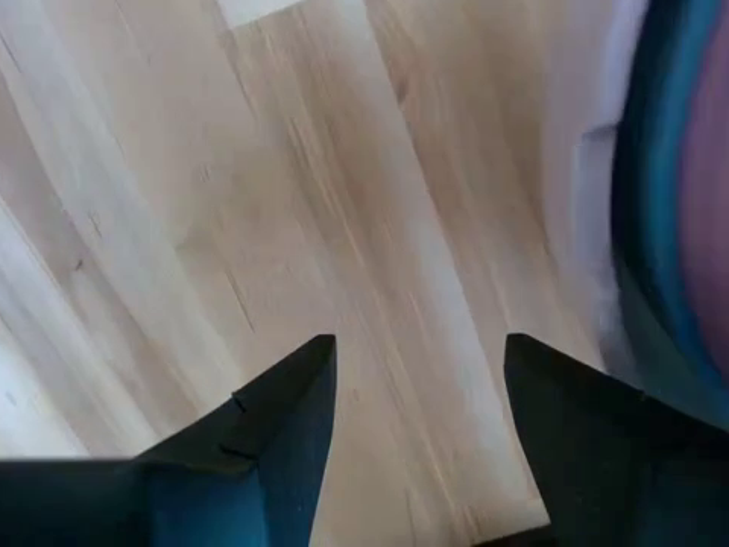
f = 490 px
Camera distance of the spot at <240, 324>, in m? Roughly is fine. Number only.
0.18
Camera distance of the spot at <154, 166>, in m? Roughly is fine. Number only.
0.16
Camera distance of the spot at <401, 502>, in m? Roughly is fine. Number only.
0.21
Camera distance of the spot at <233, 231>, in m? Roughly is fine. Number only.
0.17
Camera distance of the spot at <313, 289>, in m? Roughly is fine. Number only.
0.17
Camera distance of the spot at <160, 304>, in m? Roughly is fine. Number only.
0.18
